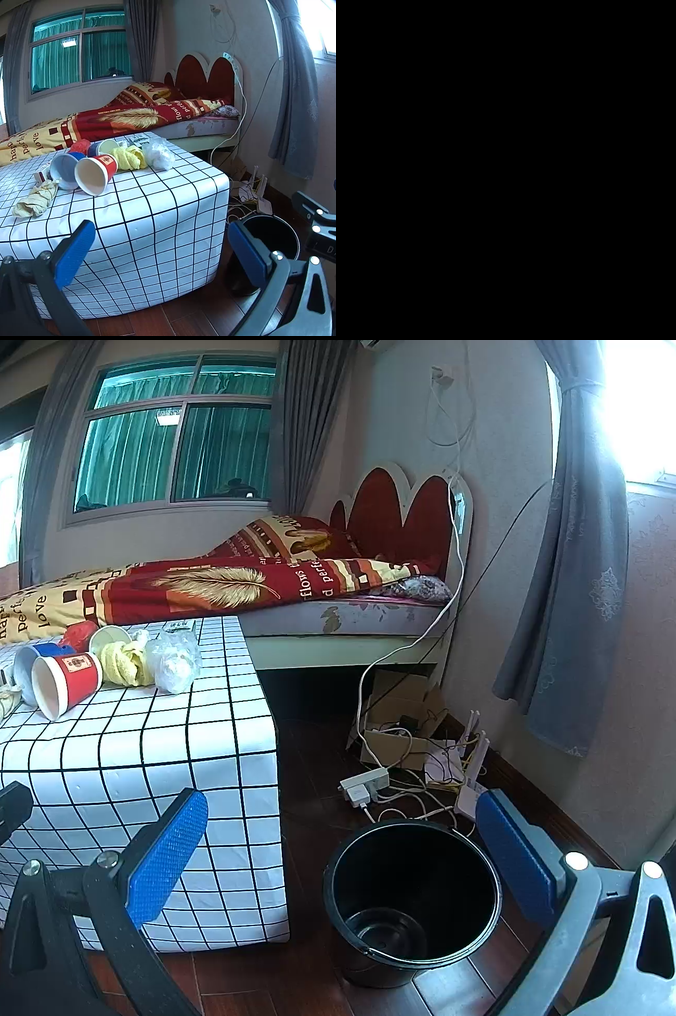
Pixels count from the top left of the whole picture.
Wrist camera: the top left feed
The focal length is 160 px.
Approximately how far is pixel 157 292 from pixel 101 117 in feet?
2.58

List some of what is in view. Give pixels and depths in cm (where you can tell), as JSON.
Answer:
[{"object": "yellow cloth", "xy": [129, 159], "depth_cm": 34.3}, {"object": "crumpled clear plastic bag", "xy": [159, 155]}, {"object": "blue paper cup", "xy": [65, 170], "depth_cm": 29.1}, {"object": "low table", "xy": [138, 219], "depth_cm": 23.8}, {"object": "beige crumpled wad", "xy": [35, 200], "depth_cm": 20.4}, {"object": "red paper cup", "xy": [96, 174], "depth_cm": 26.3}]

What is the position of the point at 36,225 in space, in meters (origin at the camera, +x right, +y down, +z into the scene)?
(-0.220, 0.094, 0.186)

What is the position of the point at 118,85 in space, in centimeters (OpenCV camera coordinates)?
(-67.4, -115.0, 191.7)

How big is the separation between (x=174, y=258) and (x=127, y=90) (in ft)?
6.20

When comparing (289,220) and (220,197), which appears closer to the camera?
(220,197)

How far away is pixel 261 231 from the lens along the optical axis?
485 millimetres

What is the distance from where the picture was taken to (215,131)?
0.99m

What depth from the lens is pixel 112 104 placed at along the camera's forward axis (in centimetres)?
178.6

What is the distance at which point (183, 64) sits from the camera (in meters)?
1.52

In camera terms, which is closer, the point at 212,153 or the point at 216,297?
the point at 216,297

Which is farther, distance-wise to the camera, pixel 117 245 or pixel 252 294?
pixel 252 294

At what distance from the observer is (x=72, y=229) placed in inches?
7.91

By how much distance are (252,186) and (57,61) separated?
2.74 m

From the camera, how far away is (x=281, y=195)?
84.9 cm

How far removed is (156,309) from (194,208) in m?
0.42

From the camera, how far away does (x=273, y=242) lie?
455 millimetres

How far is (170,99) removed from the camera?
1.50 meters
